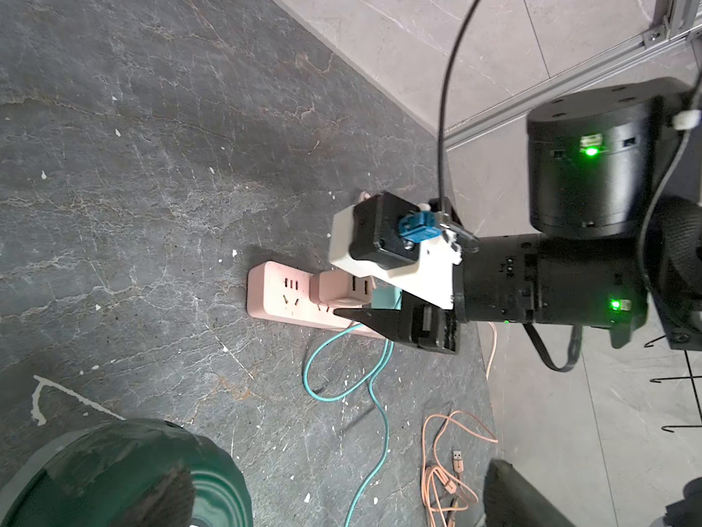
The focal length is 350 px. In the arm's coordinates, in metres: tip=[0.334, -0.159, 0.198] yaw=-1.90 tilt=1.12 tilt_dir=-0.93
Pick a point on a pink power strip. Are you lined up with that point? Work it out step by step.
Pink power strip: pixel (278, 300)
Spot straight below the gripper: (203, 470)
Offset right in the image ~ 0.098 m
Offset up in the image ~ 0.112 m
Image right, in the arm's axes = (cos(yaw), sin(yaw)) = (cos(-1.90), sin(-1.90)) = (-0.323, -0.946)
Image up, in the arm's axes = (-sin(yaw), cos(yaw)) = (0.946, -0.323)
Move = offset right * image right + offset up * image up = 0.098 * (-0.323, -0.946) + 0.112 * (0.946, -0.323) = (0.074, -0.129) m
Target = tip + move = (0.334, -0.159) + (0.074, -0.129) = (0.408, -0.288) m
Length of the move = sqrt(0.074**2 + (-0.129)**2) = 0.149 m
Lined up (within 0.02 m)? 0.149 >= 0.02, so no
